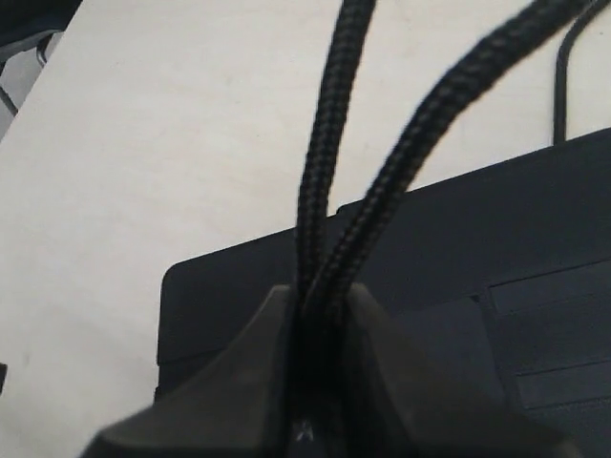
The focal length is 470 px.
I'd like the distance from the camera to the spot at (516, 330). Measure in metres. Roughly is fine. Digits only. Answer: 0.20
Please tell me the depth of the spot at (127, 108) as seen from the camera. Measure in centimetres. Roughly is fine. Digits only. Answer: 48
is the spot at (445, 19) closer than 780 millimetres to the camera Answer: Yes
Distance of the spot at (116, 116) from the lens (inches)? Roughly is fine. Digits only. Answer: 19
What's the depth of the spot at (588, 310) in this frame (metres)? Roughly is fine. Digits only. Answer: 0.19
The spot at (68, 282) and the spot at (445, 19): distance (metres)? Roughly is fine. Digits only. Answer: 0.38
